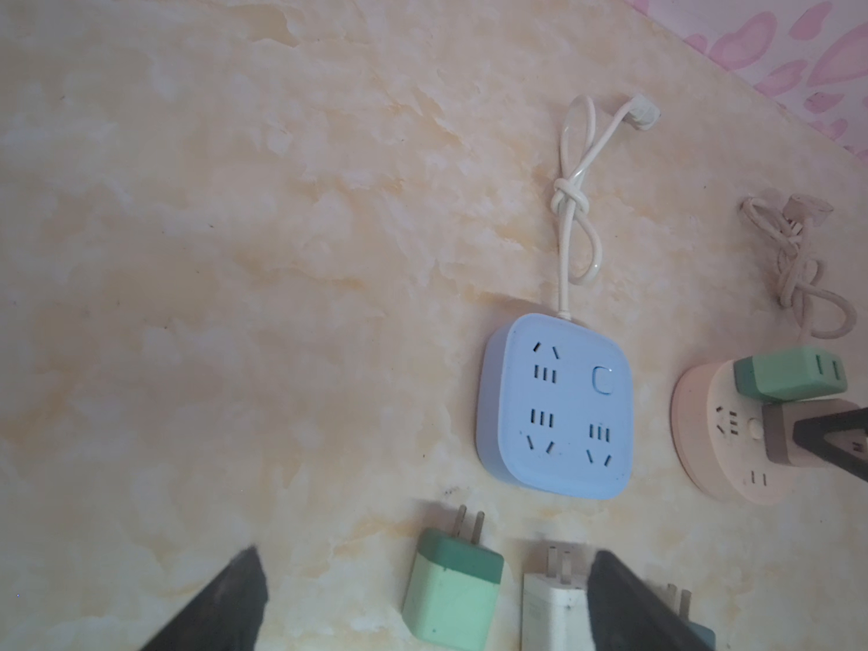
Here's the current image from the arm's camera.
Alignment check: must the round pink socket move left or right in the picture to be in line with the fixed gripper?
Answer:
left
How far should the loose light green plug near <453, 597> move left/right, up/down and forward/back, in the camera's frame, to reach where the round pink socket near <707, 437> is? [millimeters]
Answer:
185 millimeters to the right / 57 millimeters up / 81 millimeters forward
